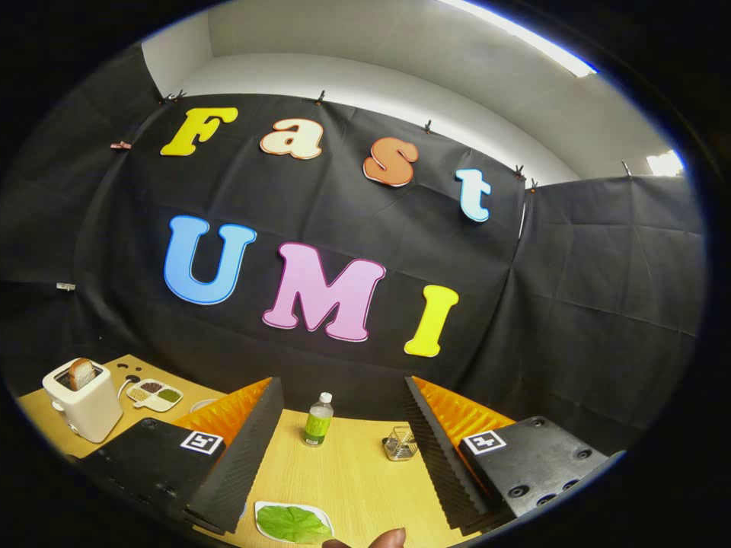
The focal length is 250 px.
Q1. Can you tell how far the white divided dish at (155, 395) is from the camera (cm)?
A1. Somewhere near 44.9 cm.

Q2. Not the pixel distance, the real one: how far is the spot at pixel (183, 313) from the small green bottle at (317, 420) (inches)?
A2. About 23.4 in apart.

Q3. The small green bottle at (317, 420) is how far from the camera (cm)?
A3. About 50.8 cm from the camera.

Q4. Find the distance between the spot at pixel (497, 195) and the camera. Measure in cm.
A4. About 93.9 cm from the camera.

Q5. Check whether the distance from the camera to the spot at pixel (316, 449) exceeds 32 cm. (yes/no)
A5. yes

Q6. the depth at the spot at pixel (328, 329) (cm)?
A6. That's 78.0 cm.

